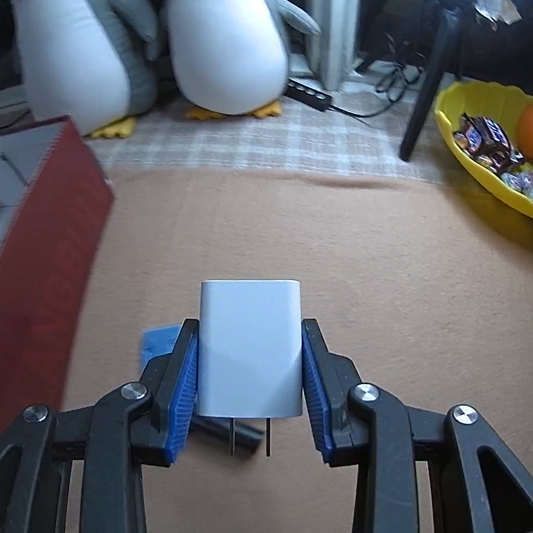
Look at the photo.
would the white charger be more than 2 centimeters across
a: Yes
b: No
a
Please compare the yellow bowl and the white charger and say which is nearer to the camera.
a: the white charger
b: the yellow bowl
a
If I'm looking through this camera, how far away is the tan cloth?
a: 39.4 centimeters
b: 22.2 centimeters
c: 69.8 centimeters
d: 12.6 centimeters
b
